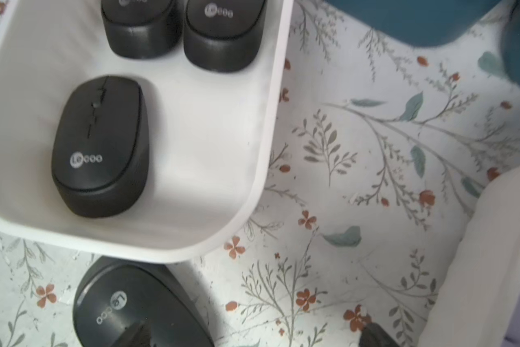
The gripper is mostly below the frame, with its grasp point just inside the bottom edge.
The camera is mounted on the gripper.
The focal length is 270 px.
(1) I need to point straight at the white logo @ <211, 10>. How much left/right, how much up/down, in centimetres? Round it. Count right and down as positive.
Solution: [-3, -11]
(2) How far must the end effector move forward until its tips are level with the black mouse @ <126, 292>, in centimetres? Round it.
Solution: 5
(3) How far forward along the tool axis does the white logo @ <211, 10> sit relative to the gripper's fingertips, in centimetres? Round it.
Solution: 17
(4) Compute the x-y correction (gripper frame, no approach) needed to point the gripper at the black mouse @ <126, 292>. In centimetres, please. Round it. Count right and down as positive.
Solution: [-8, 4]
